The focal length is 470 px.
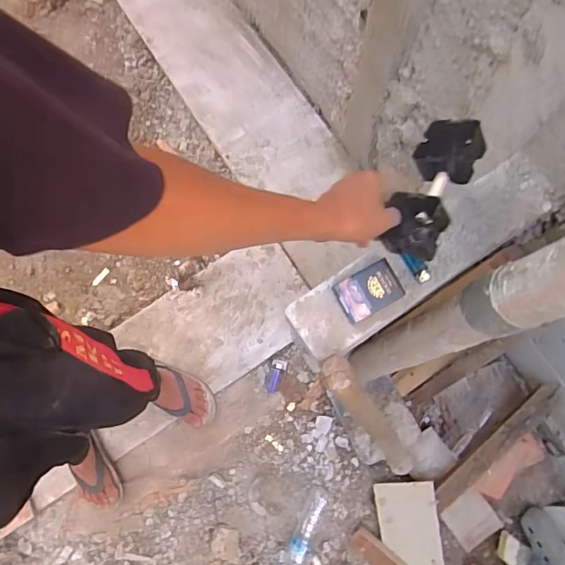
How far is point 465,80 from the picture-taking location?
2.398 feet

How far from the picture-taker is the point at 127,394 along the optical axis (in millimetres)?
778

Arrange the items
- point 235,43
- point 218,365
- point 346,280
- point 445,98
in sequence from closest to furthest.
point 346,280 → point 445,98 → point 218,365 → point 235,43

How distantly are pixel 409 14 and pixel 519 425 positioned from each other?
34.18 inches

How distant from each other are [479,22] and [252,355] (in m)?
0.89

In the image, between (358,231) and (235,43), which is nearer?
(358,231)

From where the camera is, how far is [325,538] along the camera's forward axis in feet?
3.86

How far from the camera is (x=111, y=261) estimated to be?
134.3 cm

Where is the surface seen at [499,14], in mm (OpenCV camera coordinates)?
(276, -341, 596)

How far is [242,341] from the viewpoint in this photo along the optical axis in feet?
4.08

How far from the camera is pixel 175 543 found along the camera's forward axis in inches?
46.69

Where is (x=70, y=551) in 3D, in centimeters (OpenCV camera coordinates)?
(-53.1, 67.3, 117.2)

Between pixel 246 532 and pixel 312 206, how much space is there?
3.321ft

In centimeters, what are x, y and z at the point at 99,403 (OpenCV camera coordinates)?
(-28.2, 18.6, 72.2)

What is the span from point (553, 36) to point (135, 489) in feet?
4.12

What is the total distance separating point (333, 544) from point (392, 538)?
0.480ft

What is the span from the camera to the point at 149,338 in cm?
125.7

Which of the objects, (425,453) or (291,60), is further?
(291,60)

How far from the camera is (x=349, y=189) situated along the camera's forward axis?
52.5cm

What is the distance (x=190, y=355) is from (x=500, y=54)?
0.96 metres

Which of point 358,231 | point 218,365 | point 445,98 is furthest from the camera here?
point 218,365

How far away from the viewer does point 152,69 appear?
1411 millimetres
